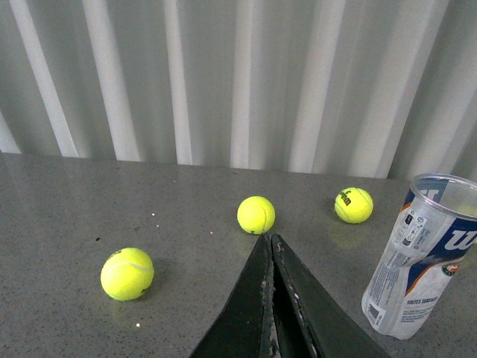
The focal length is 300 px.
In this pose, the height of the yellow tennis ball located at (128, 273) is 2.5 inches.
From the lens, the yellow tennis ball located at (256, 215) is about 19.9 inches away.
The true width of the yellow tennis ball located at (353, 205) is 2.7 inches.
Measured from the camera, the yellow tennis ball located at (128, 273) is 14.8 inches away.
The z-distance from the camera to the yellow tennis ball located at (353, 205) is 21.5 inches.
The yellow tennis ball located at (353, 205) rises 2.4 inches from the table.
